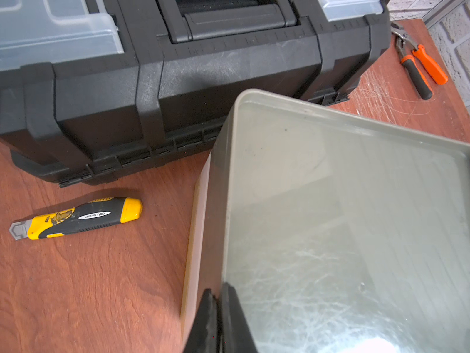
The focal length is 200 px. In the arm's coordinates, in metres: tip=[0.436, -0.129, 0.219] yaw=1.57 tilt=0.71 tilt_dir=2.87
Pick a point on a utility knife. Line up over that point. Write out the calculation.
Utility knife: pixel (77, 219)
Spot straight below the gripper: (189, 249)
Offset right in the picture: about -0.145 m
Offset up in the picture: about 0.040 m
Picture right, in the arm's axes = (cos(yaw), sin(yaw)) = (cos(1.57), sin(1.57)) = (0.001, 1.000)
Picture up, in the arm's axes = (-sin(yaw), cos(yaw)) = (-1.000, 0.001)
Move = offset right * picture right + offset up * picture up = -0.145 * (0.001, 1.000) + 0.040 * (-1.000, 0.001) = (-0.040, -0.145) m
Target = tip + move = (0.436, -0.129) + (-0.040, -0.145) = (0.396, -0.274) m
Distance to move = sqrt((-0.040)^2 + (-0.145)^2) = 0.150 m
Already lined up (within 0.02 m)? 0.150 >= 0.02, so no
